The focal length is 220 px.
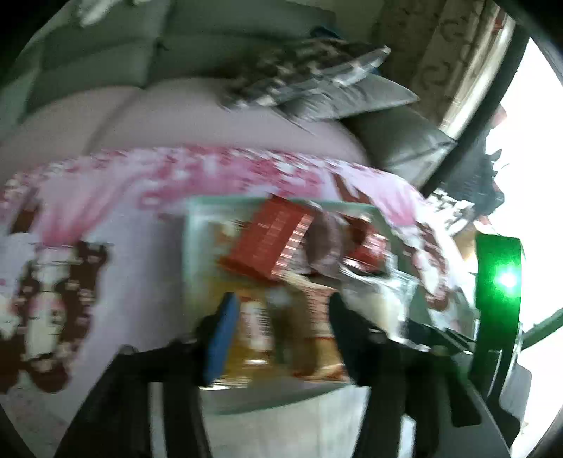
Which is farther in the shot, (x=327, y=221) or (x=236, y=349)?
(x=327, y=221)

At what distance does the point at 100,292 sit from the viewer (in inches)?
6.80

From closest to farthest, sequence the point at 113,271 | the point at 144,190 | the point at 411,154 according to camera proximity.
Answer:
1. the point at 113,271
2. the point at 144,190
3. the point at 411,154

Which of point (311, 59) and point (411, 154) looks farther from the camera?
point (411, 154)

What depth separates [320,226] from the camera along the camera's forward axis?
10.36 inches

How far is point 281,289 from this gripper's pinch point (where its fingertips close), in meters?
0.09

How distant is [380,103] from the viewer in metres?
0.48

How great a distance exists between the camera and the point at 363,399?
185mm

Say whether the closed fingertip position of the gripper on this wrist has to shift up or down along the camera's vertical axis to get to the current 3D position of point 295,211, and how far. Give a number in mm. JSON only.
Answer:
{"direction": "up", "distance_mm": 72}

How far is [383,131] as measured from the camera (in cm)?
50.8

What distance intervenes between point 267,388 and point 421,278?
304mm

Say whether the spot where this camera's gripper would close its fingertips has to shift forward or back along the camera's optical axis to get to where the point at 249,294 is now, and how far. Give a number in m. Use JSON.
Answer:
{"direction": "forward", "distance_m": 0.051}

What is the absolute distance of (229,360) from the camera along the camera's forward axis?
0.470 feet

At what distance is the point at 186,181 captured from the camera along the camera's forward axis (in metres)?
0.29

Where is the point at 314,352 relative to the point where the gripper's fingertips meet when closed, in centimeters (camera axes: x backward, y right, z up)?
(-2.0, 2.6, -4.9)

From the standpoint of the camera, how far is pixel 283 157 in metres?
0.39

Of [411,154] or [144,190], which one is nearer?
[144,190]

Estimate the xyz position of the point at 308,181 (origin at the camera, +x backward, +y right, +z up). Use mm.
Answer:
(-367, 49, 106)

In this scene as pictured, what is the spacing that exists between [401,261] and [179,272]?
1.004ft

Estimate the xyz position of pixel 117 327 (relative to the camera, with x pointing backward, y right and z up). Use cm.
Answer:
(-16.2, -16.7, -8.7)

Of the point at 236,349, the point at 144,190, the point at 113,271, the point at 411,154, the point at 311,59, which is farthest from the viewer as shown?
the point at 411,154

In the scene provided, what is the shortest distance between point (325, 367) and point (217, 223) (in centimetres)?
18.7

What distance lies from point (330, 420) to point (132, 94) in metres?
1.02

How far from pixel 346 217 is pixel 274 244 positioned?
0.336ft

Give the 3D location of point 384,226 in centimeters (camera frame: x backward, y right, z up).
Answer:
(-32.9, 17.2, 2.7)

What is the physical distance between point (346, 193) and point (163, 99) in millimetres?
548

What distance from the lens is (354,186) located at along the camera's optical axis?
40.4cm
